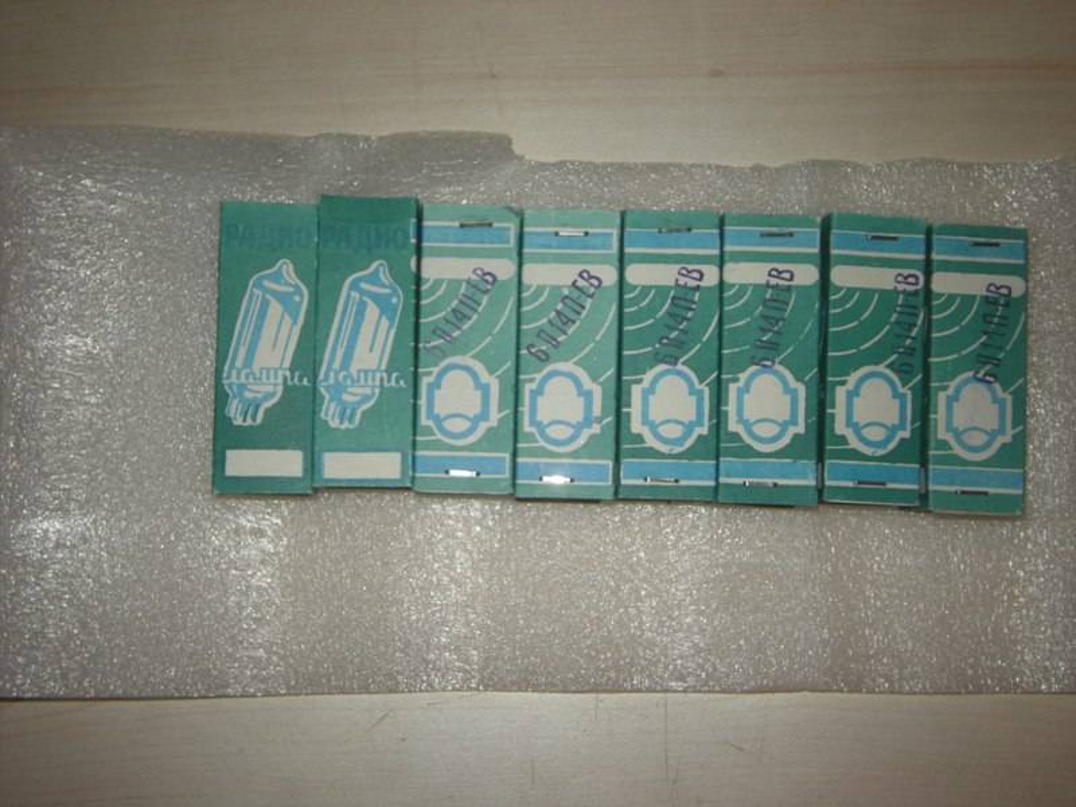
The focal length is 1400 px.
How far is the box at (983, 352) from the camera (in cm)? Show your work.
Opposite edges: (979, 226), (976, 514)
Real size ≈ 8.4 cm
Apparent size = √((979 − 976)² + (514 − 226)²) = 288 px
Distance from the camera = focal length × real size / apparent size = 1400 × 8.4 / 288 = 40.8 cm
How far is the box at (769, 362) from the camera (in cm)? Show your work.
Opposite edges: (773, 215), (767, 505)
Real size ≈ 8.4 cm
Apparent size = √((773 − 767)² + (505 − 215)²) = 290 px
Distance from the camera = focal length × real size / apparent size = 1400 × 8.4 / 290 = 40.6 cm
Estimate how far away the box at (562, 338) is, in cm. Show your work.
Opposite edges: (571, 209), (565, 500)
Real size ≈ 8.4 cm
Apparent size = √((571 − 565)² + (500 − 209)²) = 291 px
Distance from the camera = focal length × real size / apparent size = 1400 × 8.4 / 291 = 40.4 cm
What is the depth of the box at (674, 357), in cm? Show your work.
Opposite edges: (672, 211), (666, 501)
Real size ≈ 8.4 cm
Apparent size = √((672 − 666)² + (501 − 211)²) = 290 px
Distance from the camera = focal length × real size / apparent size = 1400 × 8.4 / 290 = 40.6 cm
